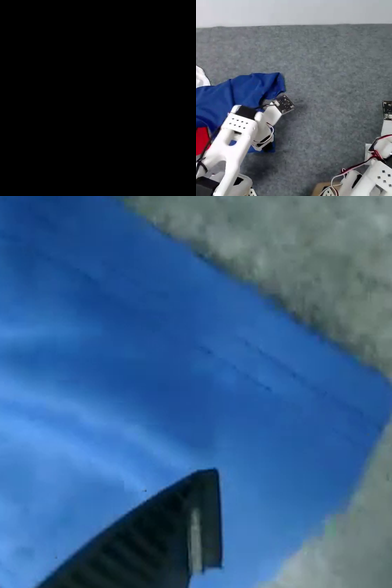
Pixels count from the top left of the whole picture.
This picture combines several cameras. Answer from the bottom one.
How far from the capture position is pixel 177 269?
0.141 metres

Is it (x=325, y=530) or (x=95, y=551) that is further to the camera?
(x=325, y=530)

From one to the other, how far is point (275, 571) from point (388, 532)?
3.2 cm

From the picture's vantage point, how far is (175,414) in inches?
6.07

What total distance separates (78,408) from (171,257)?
0.143 ft

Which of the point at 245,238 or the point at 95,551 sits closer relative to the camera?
the point at 95,551

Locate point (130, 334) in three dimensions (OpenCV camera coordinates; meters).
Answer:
(-0.015, -0.013, 0.148)

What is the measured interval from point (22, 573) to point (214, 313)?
0.090m

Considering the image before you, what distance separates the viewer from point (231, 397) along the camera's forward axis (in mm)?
152

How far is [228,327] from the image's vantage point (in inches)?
5.71

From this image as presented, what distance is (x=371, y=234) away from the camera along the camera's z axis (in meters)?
0.135

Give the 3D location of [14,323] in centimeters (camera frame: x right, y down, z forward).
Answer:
(-4.1, -1.6, 14.8)

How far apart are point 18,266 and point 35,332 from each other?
1.5cm

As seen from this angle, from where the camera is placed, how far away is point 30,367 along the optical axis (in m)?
0.151

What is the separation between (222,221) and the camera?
13.7cm

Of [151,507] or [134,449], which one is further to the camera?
[134,449]

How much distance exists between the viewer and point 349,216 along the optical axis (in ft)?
0.439
